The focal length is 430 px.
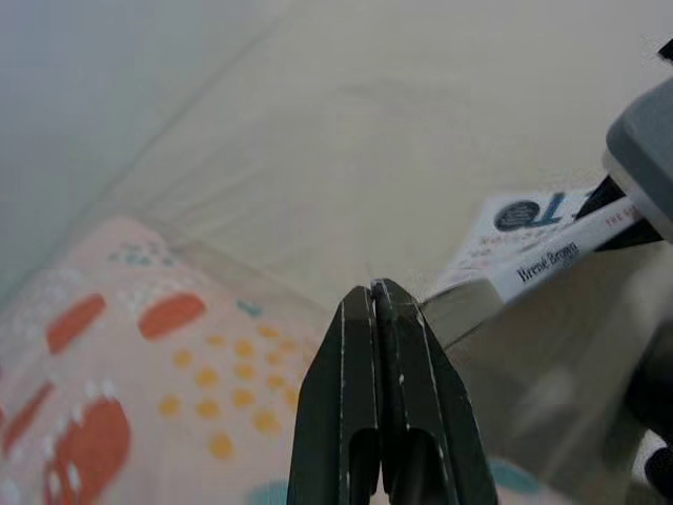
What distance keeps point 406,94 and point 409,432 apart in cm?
51.5

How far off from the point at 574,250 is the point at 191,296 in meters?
0.31

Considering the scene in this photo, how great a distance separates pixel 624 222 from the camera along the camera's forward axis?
161 mm

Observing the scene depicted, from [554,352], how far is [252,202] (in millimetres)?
399

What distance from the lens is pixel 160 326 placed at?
1.089ft

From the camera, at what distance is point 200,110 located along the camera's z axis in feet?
2.75

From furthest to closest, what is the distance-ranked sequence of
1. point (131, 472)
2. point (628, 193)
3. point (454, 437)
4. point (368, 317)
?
point (131, 472) → point (628, 193) → point (368, 317) → point (454, 437)

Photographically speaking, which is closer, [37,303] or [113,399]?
[113,399]

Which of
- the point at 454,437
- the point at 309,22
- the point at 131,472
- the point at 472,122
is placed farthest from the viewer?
the point at 309,22

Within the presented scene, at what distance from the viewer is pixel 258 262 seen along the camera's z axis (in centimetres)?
48.9

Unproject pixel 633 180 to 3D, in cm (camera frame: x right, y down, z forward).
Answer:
(8.6, -2.1, 12.7)

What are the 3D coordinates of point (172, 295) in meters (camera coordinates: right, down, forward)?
(-0.146, 0.039, 0.376)

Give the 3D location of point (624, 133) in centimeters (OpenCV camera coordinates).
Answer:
(8.2, -3.4, 12.5)

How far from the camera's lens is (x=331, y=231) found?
1.491ft

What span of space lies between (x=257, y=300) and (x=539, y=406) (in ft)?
0.92

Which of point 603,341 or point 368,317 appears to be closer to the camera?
point 368,317

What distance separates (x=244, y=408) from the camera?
253 millimetres

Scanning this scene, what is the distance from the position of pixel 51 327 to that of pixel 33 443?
5.38 inches

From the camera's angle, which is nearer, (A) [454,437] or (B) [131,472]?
(A) [454,437]

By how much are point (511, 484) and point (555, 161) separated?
26.0 cm

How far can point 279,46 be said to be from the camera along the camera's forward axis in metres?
0.84

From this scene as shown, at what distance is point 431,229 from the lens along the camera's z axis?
0.39 m

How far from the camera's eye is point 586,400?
0.28 meters
